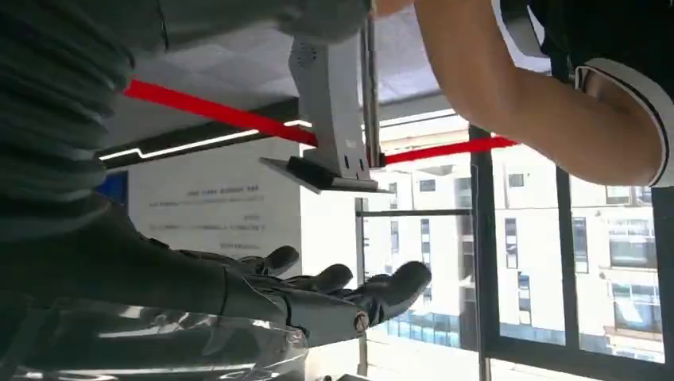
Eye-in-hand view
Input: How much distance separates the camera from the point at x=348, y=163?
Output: 1.26 m
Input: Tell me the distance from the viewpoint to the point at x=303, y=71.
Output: 1.31 m
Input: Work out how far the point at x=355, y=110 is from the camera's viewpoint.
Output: 1.38 m
